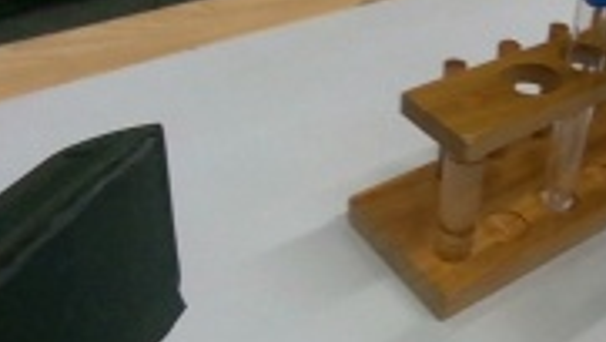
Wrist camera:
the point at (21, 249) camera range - 69 millimeters.
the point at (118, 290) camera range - 82 millimeters.
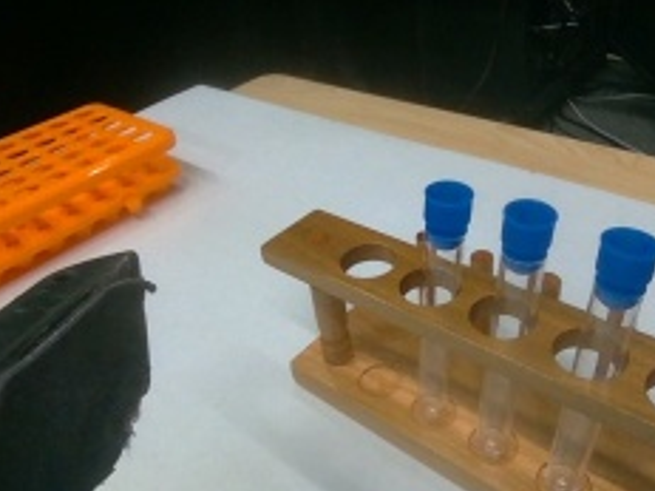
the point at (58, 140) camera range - 484 millimeters.
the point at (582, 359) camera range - 187 millimeters.
